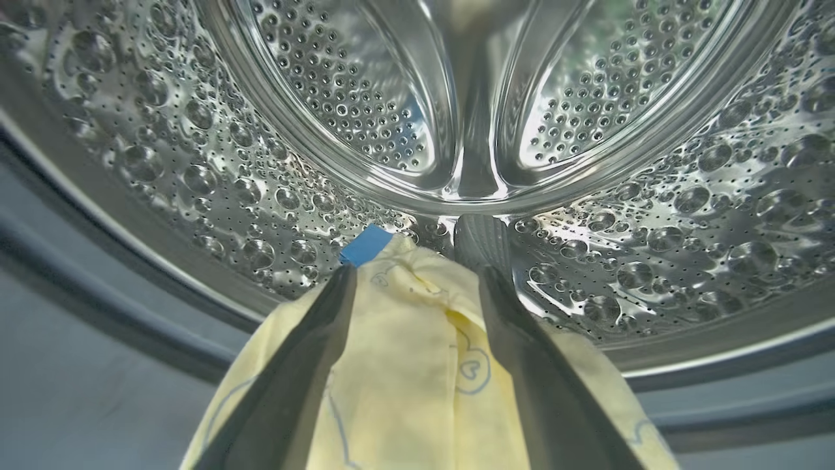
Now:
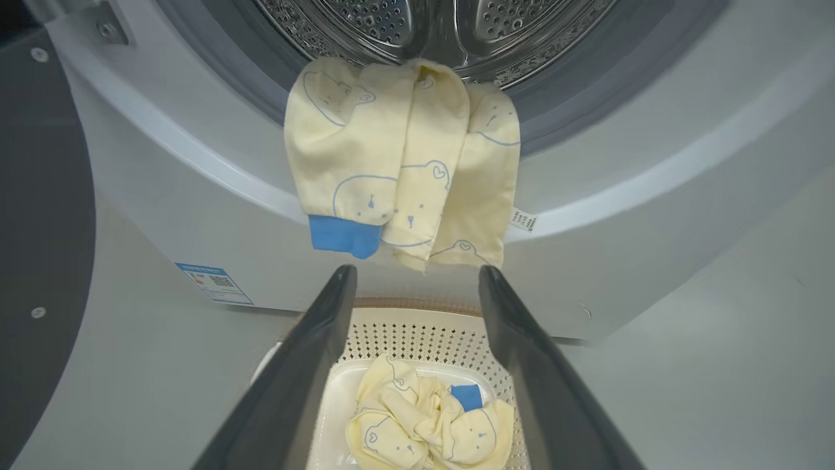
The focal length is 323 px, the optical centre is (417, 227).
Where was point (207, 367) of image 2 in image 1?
out of view
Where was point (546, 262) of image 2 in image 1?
out of view
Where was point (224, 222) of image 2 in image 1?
out of view
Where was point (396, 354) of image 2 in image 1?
out of view
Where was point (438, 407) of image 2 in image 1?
out of view
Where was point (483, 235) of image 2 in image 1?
out of view
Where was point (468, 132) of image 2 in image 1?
out of view
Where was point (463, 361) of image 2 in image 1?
out of view
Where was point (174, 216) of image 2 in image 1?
out of view
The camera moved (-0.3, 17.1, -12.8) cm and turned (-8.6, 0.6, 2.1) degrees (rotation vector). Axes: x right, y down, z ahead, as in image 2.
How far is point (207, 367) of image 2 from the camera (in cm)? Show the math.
Same point in image 1: out of view, so can't triangulate
Estimated depth ≈ 46.2 cm
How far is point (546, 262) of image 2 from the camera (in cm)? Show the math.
Same point in image 1: out of view, so can't triangulate
Estimated depth ≈ 32.7 cm
